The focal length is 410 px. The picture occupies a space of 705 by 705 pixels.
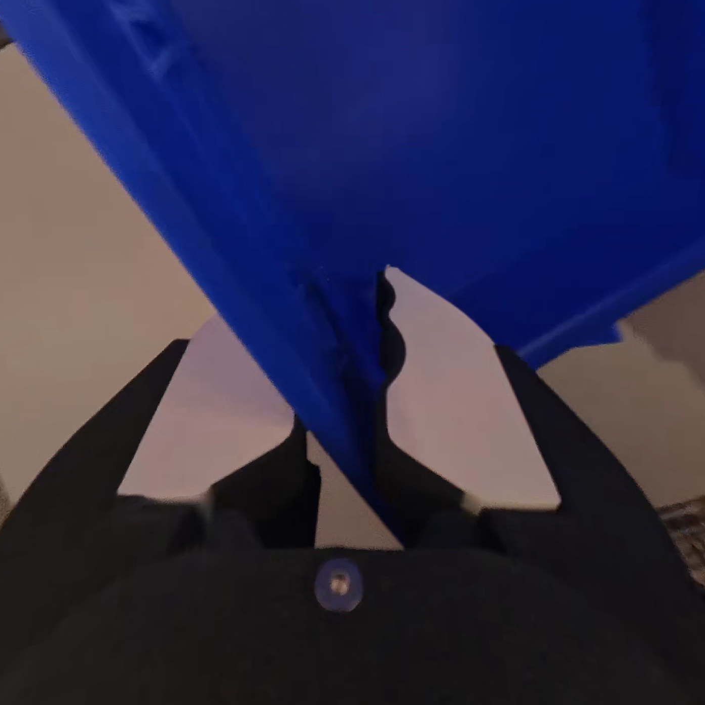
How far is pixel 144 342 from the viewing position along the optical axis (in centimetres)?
38.1

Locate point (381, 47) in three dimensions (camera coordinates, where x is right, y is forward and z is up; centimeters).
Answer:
(1.0, 12.7, 10.5)

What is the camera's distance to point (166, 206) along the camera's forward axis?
0.193ft

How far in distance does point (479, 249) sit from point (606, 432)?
0.25 m

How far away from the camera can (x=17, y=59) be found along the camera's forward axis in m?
0.33

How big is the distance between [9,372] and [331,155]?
43.9 centimetres

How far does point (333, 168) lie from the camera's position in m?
0.14

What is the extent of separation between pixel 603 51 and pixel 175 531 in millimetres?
207

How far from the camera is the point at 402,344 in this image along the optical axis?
0.313 feet

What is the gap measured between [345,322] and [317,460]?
0.876 ft

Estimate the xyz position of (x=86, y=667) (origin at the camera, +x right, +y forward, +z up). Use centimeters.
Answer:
(-2.8, 4.6, -3.2)

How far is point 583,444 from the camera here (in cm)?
7.5

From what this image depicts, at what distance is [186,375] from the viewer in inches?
3.31

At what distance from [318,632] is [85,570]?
0.03 metres

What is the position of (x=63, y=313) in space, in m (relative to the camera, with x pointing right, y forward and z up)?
(-0.279, 0.384, 0.041)

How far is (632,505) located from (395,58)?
14.3cm

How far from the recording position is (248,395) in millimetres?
81

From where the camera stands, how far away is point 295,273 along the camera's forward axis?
10.4cm
